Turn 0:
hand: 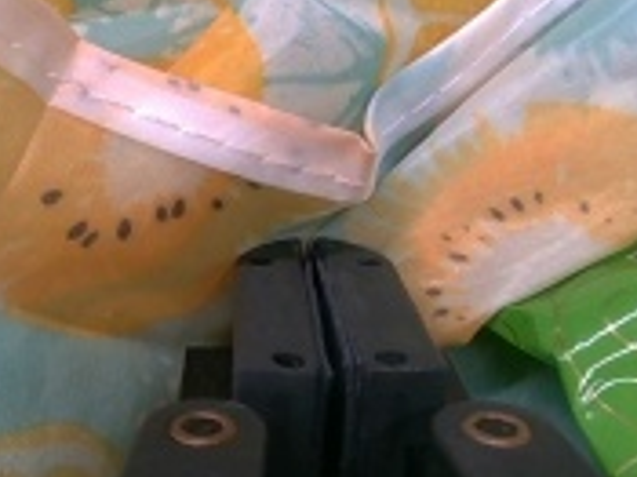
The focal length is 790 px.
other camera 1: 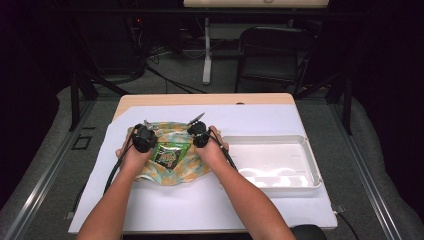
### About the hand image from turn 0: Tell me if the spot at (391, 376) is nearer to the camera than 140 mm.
yes

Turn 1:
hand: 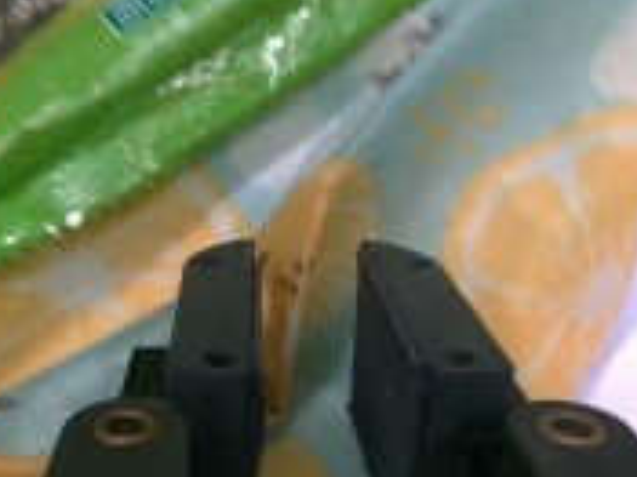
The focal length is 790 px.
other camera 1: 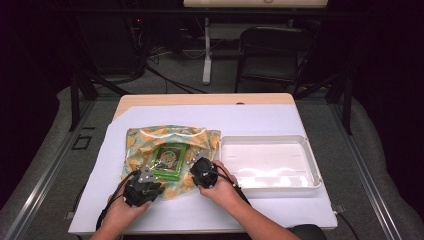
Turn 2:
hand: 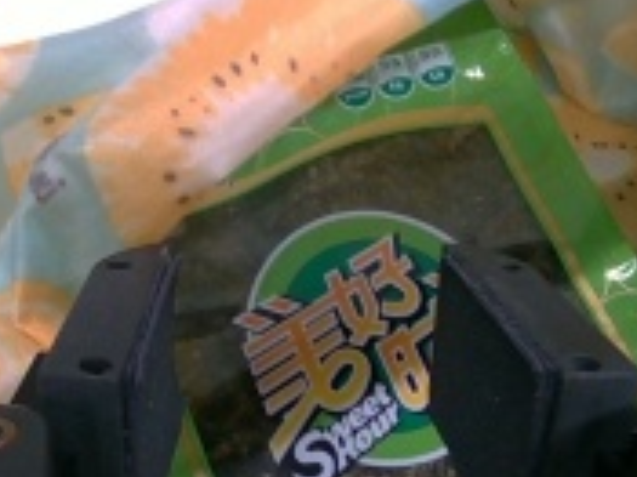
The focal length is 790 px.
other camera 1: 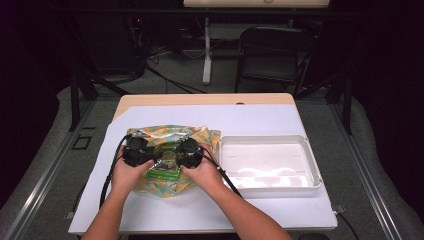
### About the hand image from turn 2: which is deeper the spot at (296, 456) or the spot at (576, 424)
spot at (296, 456)

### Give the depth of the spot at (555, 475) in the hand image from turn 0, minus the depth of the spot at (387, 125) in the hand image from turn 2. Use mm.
-103

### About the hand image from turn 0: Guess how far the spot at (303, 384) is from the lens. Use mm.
79

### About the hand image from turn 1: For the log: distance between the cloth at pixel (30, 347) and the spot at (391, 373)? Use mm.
59

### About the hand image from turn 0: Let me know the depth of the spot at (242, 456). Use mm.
67

